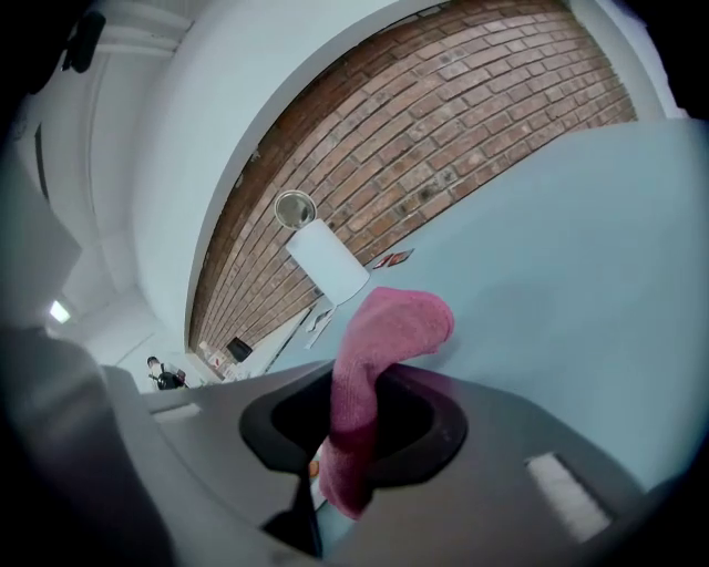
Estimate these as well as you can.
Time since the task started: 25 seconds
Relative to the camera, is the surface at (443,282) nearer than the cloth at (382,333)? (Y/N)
N

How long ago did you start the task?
25 seconds ago

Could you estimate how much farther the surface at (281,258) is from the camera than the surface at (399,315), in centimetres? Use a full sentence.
Relative to the surface at (399,315), the surface at (281,258) is further back by 66.3 centimeters.

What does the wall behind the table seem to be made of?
Reddish-brown bricks

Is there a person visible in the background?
Yes, there is a person far off at the left side of the view.

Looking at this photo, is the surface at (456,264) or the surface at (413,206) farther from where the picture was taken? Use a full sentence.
Between the surface at (456,264) and the surface at (413,206), the more distant from the lens is the surface at (413,206).

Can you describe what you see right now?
My gripper is holding a pink cloth over a pale blue surface, with a white cylinder and a brick wall beyond it and a person far off in the background.

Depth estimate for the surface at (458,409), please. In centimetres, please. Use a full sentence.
Relative to the camera, the surface at (458,409) sits at a depth of 4.3 centimeters.

